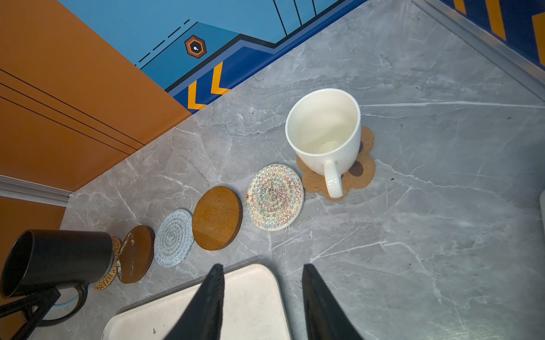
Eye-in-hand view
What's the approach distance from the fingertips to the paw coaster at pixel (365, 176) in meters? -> 0.168 metres
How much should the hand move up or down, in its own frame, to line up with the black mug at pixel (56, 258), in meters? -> 0.146 metres down
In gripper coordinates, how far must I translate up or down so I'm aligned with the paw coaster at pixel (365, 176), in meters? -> 0.047 metres down
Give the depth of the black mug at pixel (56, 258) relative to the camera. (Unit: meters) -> 0.271 metres
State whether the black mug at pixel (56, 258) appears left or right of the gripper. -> Left
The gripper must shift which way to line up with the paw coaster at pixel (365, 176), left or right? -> Right
